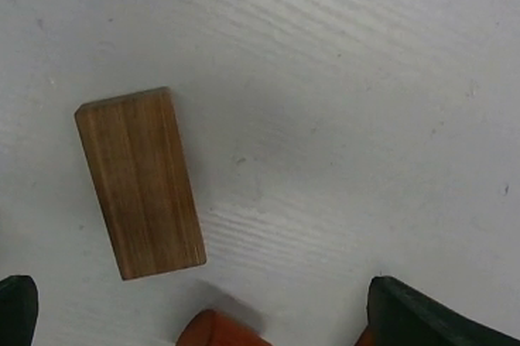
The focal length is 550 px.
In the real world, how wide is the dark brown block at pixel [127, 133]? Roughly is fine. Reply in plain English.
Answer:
It measures about 0.03 m.
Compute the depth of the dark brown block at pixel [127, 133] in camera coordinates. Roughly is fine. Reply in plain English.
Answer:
About 0.17 m.
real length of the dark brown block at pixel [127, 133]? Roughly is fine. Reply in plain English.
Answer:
0.06 m, roughly.
